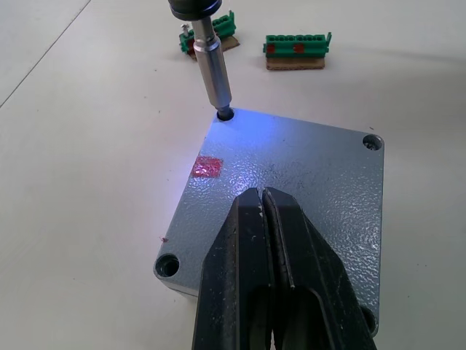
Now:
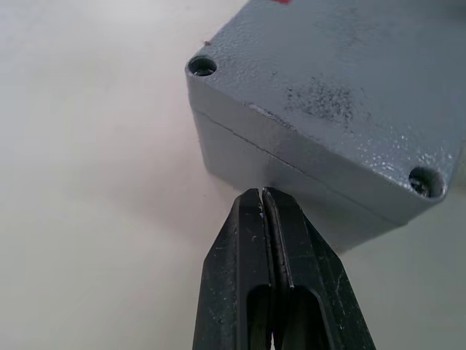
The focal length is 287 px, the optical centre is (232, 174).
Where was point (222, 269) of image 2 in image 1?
on the gripper
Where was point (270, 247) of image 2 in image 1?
on the gripper
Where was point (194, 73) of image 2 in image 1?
moved
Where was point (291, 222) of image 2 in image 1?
on the gripper
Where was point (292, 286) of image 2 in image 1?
on the gripper
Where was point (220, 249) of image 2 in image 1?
on the gripper
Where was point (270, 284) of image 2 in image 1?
on the gripper
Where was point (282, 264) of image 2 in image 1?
on the gripper
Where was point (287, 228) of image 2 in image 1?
on the gripper
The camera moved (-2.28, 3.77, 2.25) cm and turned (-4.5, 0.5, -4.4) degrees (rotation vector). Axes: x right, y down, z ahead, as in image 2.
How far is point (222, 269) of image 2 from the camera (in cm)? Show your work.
Same point in image 1: it moves with the camera, so can't triangulate
Estimated depth ≈ 6.2 cm
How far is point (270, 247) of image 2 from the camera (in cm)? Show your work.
Same point in image 1: it moves with the camera, so can't triangulate
Estimated depth ≈ 6.7 cm
